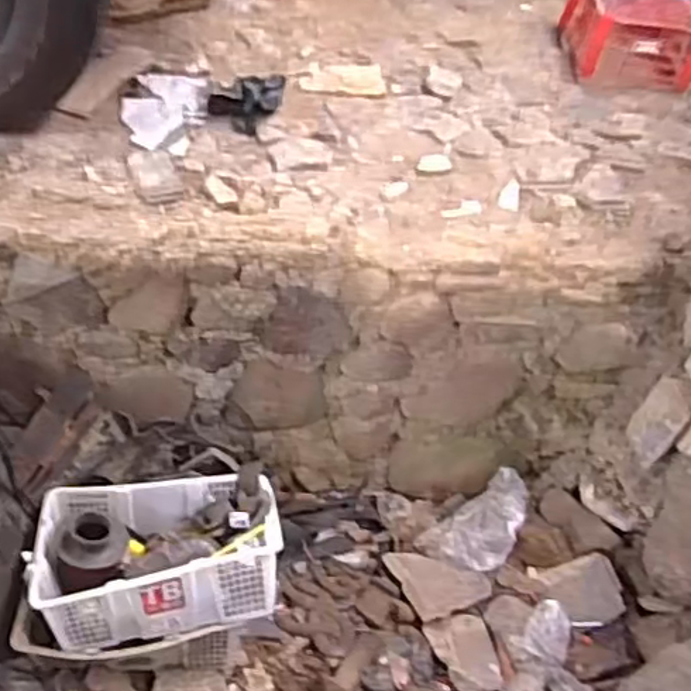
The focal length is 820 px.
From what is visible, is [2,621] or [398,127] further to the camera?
[398,127]

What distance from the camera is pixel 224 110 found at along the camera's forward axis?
2.00 metres

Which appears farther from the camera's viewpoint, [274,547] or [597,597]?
[597,597]

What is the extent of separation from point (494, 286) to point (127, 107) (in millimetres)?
948

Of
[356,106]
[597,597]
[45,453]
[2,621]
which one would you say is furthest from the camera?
[356,106]

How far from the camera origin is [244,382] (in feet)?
6.13

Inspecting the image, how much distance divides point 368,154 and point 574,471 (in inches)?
34.40

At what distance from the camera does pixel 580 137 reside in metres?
2.19

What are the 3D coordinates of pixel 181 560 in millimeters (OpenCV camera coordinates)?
(-305, 401, 1454)

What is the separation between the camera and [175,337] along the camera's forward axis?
1767mm

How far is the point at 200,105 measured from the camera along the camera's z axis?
6.633 feet

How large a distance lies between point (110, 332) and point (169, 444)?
29.3cm

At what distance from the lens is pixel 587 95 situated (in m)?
2.32

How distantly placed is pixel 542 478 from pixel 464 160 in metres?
0.76

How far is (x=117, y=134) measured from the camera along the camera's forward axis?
1896mm

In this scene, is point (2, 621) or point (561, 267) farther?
point (561, 267)

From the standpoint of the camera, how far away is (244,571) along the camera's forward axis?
4.870 ft

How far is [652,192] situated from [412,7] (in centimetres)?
100.5

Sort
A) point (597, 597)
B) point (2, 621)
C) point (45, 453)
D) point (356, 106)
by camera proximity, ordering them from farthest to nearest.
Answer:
point (356, 106), point (597, 597), point (45, 453), point (2, 621)

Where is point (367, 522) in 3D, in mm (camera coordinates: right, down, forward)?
(47, 434, 1974)

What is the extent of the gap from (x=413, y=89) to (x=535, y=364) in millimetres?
778

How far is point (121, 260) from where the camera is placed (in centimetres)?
166.3

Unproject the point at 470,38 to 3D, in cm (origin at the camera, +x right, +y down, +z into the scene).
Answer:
(31.3, -81.6, 251.3)
